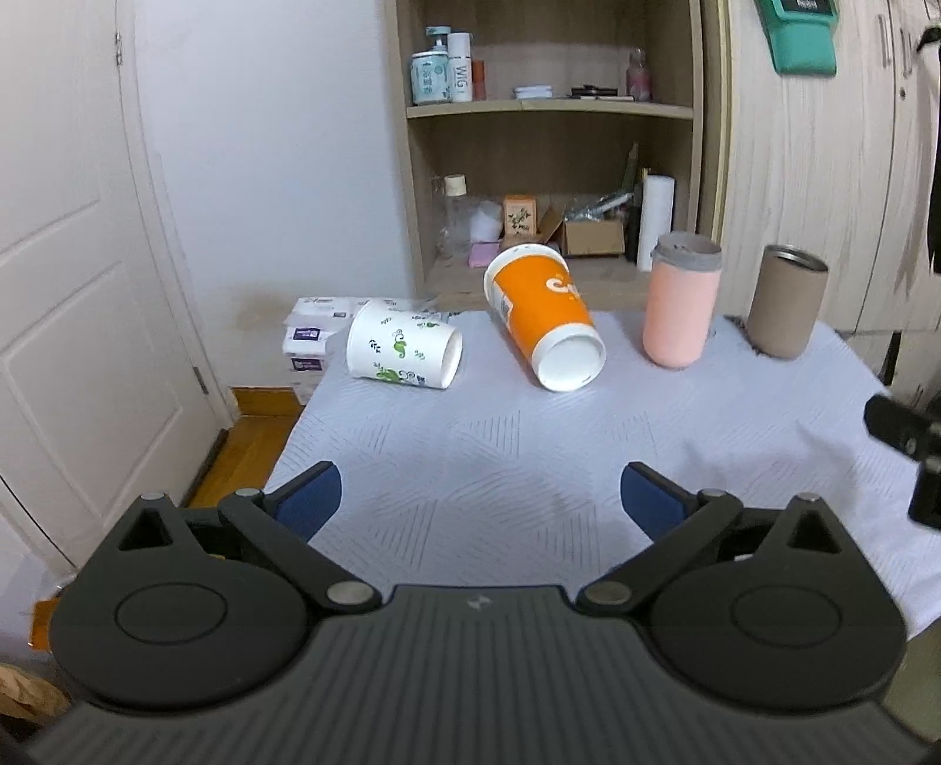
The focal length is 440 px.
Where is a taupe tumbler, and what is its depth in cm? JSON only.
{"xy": [787, 302], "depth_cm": 34.7}
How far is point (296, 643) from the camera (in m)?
0.047
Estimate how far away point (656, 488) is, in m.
0.109
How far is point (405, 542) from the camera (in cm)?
24.6
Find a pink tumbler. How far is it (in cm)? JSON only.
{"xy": [680, 300], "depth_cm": 34.2}
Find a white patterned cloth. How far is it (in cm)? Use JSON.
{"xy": [500, 446], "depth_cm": 31.4}
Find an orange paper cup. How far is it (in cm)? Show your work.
Location: (543, 314)
Opposite edges: (509, 334), (583, 300)
Size in pixels = sqrt((583 - 509)^2 + (334 - 300)^2) = 81 px
True size ≈ 7.1 cm
Distance = focal length * true size / size in pixels = 440 * 7.1 / 81 = 38.6 cm
